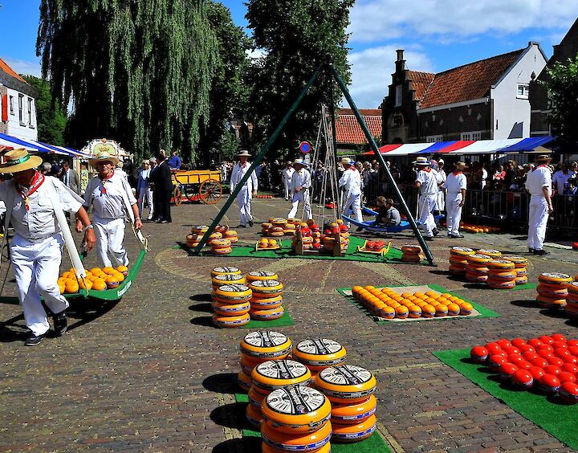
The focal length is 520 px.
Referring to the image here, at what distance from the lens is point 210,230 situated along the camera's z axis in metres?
11.4

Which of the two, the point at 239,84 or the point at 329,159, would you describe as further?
the point at 239,84

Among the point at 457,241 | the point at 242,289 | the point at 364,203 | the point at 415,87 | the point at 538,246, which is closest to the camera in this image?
the point at 242,289

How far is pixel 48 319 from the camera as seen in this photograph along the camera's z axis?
6918 mm

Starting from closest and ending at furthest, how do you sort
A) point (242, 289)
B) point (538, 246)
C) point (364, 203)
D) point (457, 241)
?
point (242, 289) < point (538, 246) < point (457, 241) < point (364, 203)

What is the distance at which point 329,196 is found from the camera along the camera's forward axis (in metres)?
25.9

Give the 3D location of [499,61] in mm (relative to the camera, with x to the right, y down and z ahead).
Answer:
(15562, -12183, 38750)

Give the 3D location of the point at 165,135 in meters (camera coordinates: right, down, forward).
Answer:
(-5.71, -4.22, 24.31)

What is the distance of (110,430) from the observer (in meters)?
4.15

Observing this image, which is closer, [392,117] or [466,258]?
[466,258]

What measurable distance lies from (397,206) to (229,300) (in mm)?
16844

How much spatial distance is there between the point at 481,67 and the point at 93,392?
4135 centimetres

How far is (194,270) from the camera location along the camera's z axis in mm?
10375

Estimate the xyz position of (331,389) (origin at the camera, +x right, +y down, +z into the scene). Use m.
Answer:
(0.33, 1.26, 4.08)

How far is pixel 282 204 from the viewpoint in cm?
2667

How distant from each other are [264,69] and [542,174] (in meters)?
25.5

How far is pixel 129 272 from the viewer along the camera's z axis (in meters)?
7.60

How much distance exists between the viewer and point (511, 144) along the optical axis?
2327 cm

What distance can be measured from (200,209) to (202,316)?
15.9 m

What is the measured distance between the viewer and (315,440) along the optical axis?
3.56 meters

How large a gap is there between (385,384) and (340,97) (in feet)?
110

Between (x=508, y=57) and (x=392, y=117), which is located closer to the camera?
(x=508, y=57)

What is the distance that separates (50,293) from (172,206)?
18.6 meters
